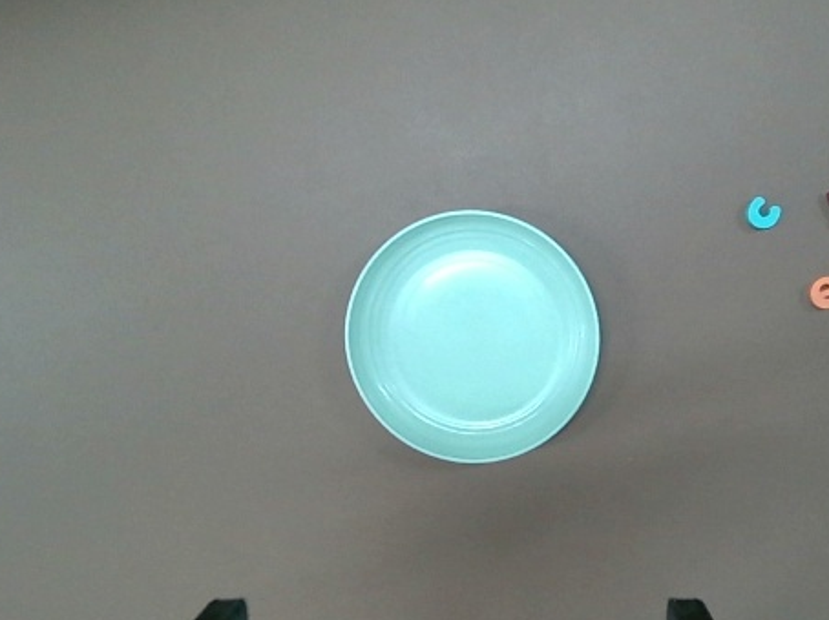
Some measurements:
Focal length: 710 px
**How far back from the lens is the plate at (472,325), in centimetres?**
Close to 56.6 centimetres.

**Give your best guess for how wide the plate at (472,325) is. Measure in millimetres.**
It's about 196 millimetres across.

